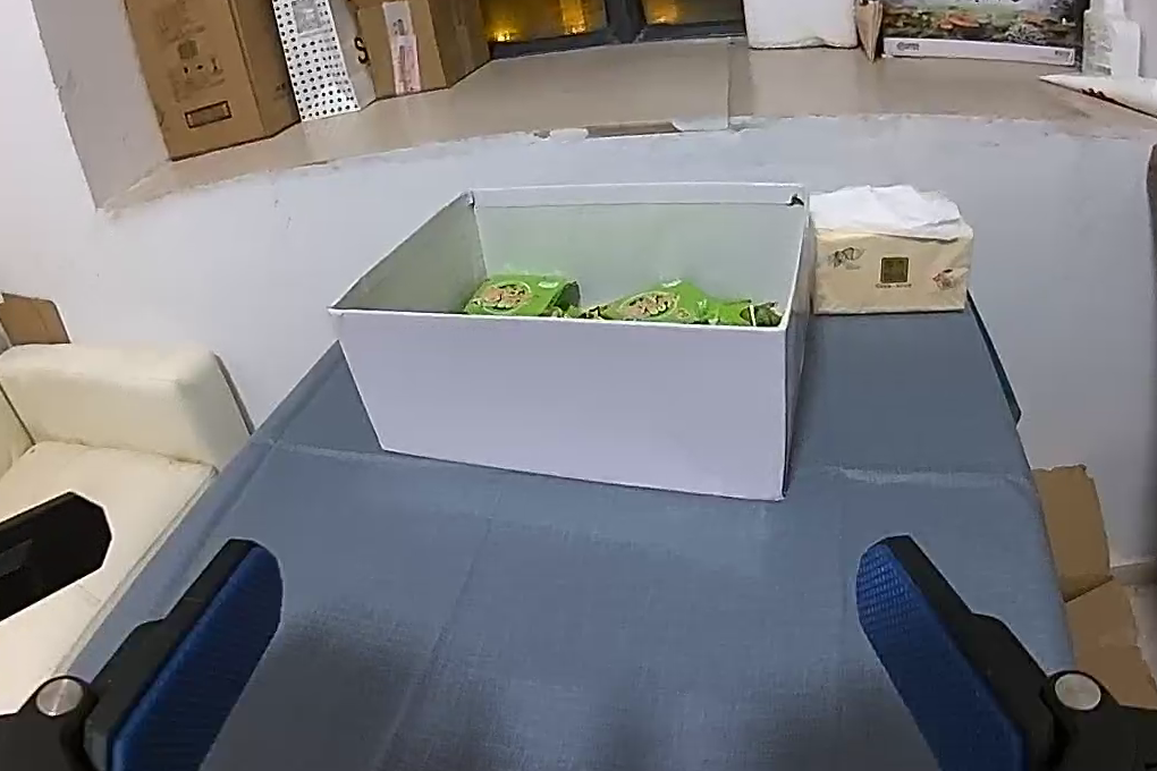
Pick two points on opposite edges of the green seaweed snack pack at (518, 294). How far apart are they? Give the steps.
True size ~ 8.8 cm
Endpoints: (473, 294), (577, 294)
Apparent size = 577 - 473 = 104 px
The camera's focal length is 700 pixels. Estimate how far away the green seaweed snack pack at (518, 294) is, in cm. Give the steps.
Distance = focal length * true size / apparent size = 700 * 8.8 / 104 = 59.2 cm
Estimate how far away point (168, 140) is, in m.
1.003
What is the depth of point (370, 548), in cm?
41.4
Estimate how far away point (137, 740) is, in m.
0.063
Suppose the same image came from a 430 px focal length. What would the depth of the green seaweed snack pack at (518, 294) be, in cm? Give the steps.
Distance = focal length * true size / apparent size = 430 * 8.8 / 104 = 36.4 cm
